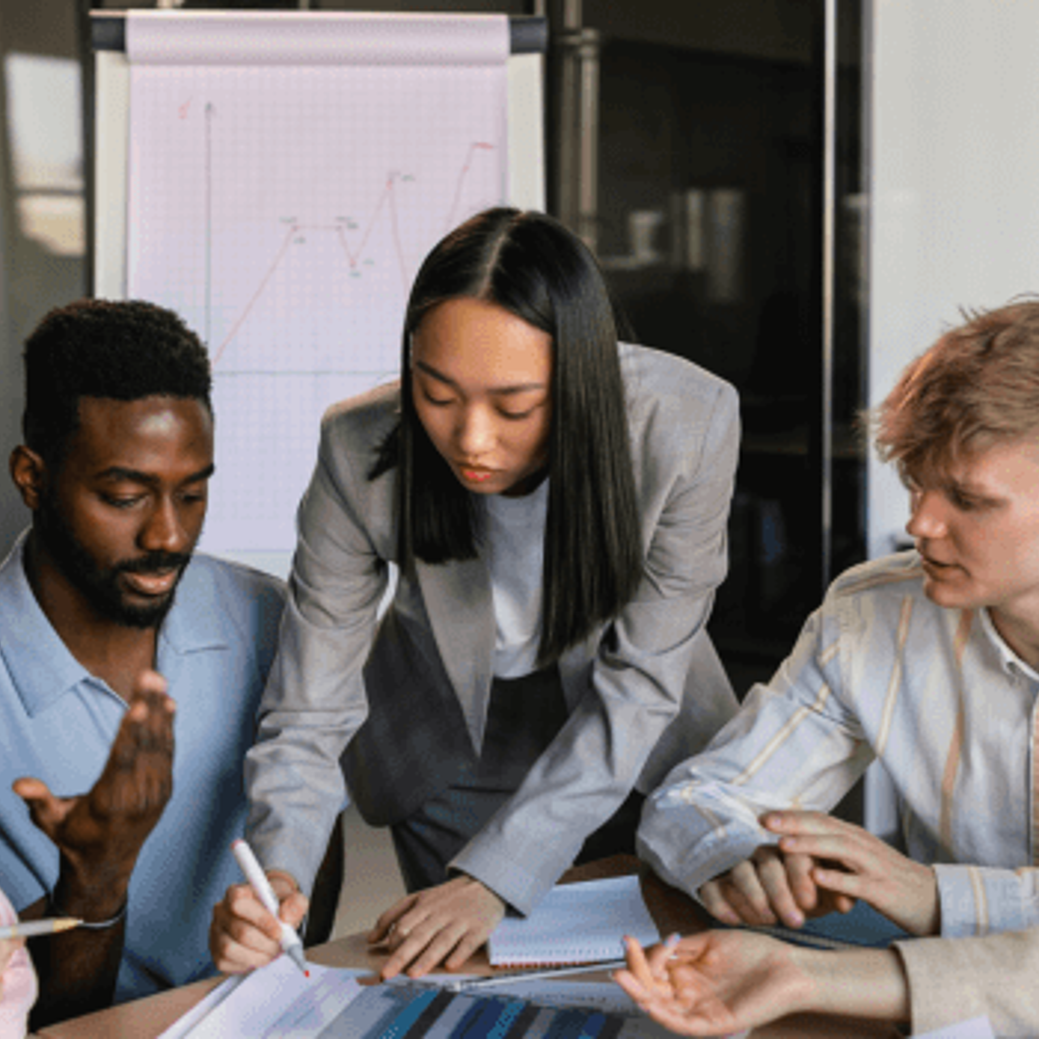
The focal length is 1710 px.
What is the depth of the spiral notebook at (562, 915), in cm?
155.5
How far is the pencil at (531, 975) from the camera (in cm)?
142.3
